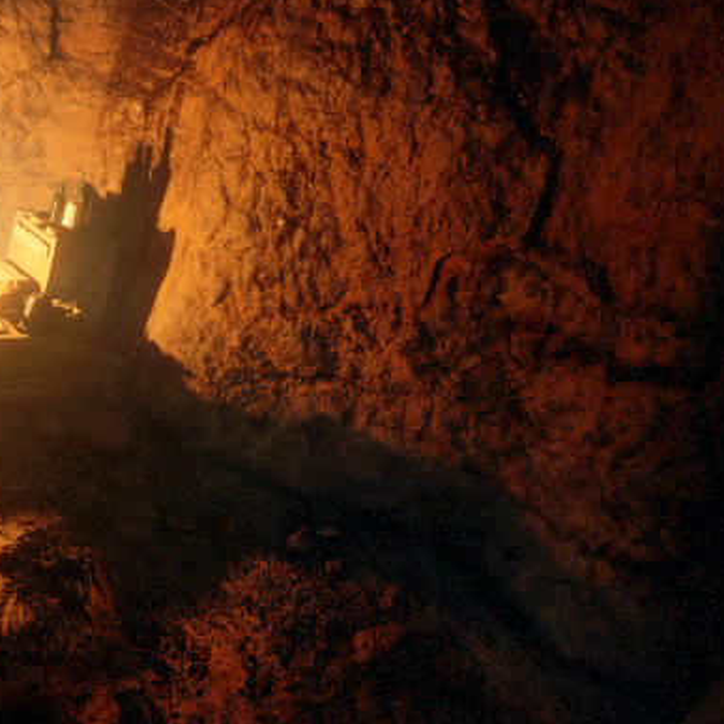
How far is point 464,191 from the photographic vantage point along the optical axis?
3.54m

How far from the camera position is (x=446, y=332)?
3946 mm

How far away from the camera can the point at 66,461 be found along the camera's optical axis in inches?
139

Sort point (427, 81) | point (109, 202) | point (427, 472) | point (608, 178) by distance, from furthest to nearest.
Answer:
point (109, 202), point (427, 472), point (427, 81), point (608, 178)

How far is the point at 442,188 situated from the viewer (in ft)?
11.8

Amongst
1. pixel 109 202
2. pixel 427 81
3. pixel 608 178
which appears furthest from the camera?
pixel 109 202

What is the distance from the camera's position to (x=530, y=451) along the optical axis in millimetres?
4019

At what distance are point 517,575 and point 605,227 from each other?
226 centimetres

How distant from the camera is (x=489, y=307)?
3789 millimetres

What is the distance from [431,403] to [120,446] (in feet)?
6.72

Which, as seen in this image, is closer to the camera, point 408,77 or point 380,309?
point 408,77

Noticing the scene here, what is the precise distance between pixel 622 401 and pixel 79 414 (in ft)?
11.2

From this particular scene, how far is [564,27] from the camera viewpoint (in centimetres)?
314

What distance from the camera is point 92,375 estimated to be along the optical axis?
4.21 meters

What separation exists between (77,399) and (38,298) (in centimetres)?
83

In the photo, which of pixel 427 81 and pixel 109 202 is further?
pixel 109 202

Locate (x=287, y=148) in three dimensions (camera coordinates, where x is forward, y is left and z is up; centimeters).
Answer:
(396, 52, 146)

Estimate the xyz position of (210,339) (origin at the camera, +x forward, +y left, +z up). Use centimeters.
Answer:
(429, 112, 17)

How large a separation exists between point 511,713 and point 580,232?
260 cm

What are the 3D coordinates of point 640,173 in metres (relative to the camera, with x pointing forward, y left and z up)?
(3.13, -1.35, 0.94)

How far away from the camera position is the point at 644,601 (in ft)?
12.3

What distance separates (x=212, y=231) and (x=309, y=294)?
892mm

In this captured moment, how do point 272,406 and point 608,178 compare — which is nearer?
point 608,178
